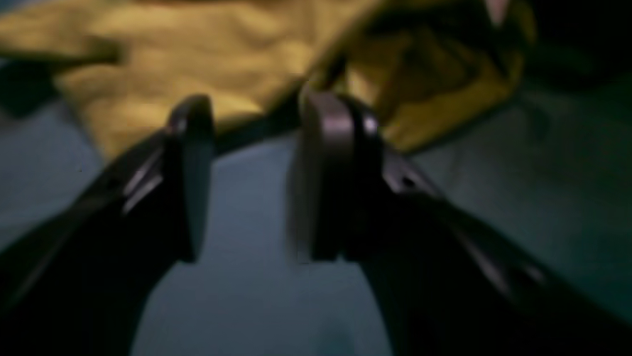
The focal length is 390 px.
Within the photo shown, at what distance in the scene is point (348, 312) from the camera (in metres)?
0.154

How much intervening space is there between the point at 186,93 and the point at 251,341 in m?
0.134

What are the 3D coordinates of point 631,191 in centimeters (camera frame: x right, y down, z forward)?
(11.7, 0.5, 15.8)

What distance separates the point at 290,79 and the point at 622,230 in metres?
0.148

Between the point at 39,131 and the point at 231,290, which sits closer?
the point at 231,290

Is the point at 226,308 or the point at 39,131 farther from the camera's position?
the point at 39,131

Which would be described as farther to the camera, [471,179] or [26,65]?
[26,65]

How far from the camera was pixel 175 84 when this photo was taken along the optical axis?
0.694ft

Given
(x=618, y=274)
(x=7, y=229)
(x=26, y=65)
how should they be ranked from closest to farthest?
(x=618, y=274) → (x=7, y=229) → (x=26, y=65)

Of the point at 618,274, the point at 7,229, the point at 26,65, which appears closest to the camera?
the point at 618,274

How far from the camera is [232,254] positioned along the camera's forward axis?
0.562 feet

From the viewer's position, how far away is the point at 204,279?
6.62 inches

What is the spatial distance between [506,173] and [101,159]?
20.2 cm

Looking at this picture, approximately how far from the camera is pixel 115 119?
210mm

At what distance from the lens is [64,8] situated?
9.20 inches

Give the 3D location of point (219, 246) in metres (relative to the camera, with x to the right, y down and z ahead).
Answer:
(-0.044, 0.031, 0.174)

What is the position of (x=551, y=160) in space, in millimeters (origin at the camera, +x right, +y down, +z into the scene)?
(94, -8, 167)

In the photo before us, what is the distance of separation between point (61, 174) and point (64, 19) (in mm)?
108

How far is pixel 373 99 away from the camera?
0.189m

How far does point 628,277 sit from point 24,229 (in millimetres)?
268

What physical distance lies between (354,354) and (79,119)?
20.1cm

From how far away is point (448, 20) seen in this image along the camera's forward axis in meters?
0.200

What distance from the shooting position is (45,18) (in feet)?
0.757
